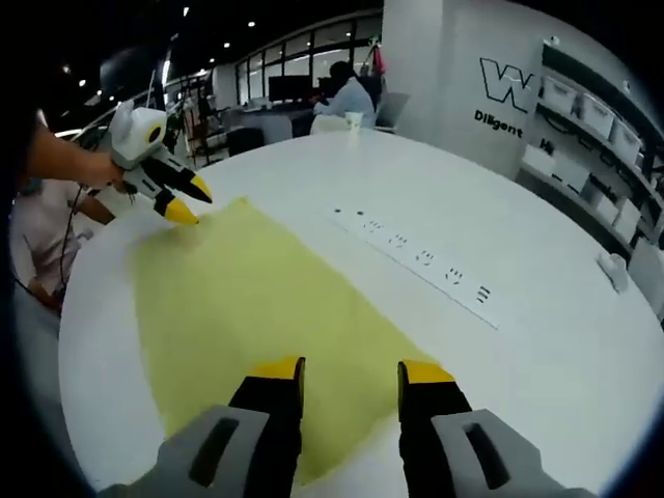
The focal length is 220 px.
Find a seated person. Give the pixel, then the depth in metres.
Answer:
(346,95), 1.469 metres

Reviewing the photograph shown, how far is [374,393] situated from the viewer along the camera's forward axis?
13.8 centimetres

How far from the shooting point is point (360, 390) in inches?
5.51

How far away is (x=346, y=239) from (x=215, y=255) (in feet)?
0.551

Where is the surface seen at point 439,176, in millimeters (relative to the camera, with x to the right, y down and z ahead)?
(226, -197, 462)

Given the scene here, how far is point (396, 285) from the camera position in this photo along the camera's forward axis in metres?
0.225

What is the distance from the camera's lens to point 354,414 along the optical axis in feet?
0.413

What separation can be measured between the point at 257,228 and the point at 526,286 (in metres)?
0.382

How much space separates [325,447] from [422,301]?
162 mm

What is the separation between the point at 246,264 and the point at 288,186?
211 mm

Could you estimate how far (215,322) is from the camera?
0.177m

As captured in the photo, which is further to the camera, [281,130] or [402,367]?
[281,130]

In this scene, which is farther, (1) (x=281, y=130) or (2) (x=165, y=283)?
(1) (x=281, y=130)

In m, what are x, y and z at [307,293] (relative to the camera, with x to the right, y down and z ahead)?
(-0.035, 0.032, 0.208)

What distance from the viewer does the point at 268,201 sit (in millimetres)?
345

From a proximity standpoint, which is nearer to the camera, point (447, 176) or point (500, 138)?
point (447, 176)

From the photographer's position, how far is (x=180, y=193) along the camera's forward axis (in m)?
0.394

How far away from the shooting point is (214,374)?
141mm
